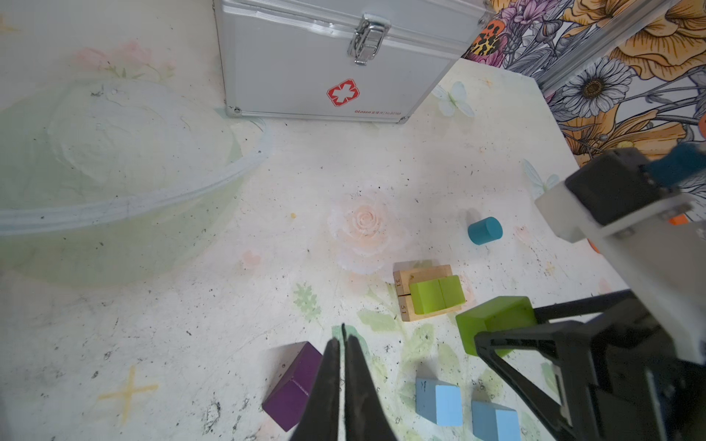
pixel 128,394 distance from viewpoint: 0.18 m
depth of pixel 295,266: 0.25 m
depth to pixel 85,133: 0.22 m
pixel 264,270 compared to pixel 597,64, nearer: pixel 264,270
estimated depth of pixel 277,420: 0.20 m
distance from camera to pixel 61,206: 0.20 m
